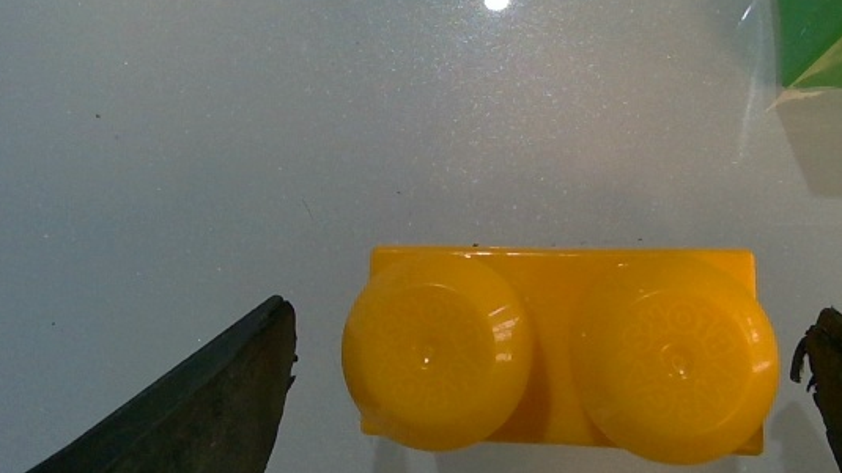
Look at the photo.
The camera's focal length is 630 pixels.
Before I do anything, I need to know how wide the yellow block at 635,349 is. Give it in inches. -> 1.1 in
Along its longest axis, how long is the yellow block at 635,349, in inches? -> 2.1 in
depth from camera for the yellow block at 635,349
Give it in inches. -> 3.0 in
